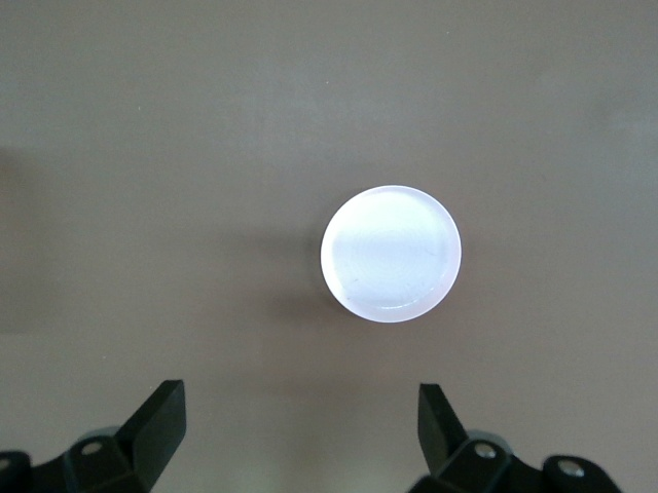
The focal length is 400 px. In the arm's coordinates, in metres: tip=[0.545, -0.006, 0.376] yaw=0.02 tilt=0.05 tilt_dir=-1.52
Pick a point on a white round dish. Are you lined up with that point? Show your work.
White round dish: at (392, 245)
Spot straight below the gripper: (320, 248)
Error right in the image ≈ 0.096 m
Error up in the image ≈ 0.000 m
Image right, in the arm's axes = (cos(yaw), sin(yaw)) = (cos(0.02), sin(0.02)) = (1.000, 0.020)
Image up, in the arm's axes = (-sin(yaw), cos(yaw)) = (-0.020, 1.000)
Move = error right × image right + error up × image up = 0.096 × (1.000, 0.020) + 0.000 × (-0.020, 1.000) = (0.096, 0.002) m
Goal = tip + move = (0.545, -0.006) + (0.096, 0.002) = (0.641, -0.004) m
Distance to move = √(0.096² + 0.002²) = 0.096 m
Lined up (within 0.02 m)? 0.096 ≥ 0.02, so no
